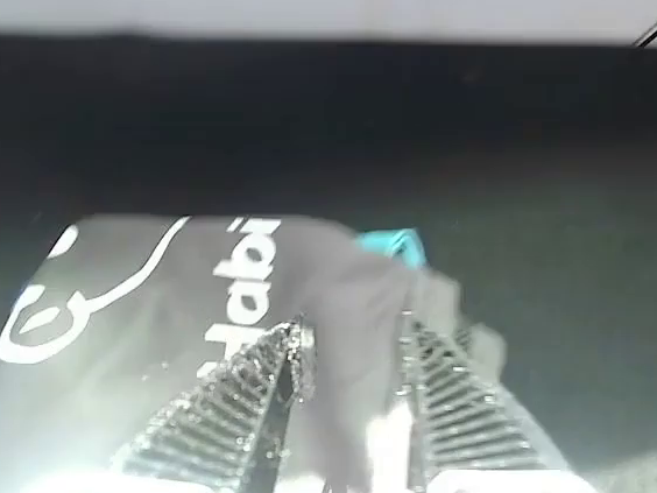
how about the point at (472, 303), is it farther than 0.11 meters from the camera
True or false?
True

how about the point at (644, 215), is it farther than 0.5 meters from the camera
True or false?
False

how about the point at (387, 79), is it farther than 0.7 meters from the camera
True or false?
False

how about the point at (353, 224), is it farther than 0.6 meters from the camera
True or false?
False

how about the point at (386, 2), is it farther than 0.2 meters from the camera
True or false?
True

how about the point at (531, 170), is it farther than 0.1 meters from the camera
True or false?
True

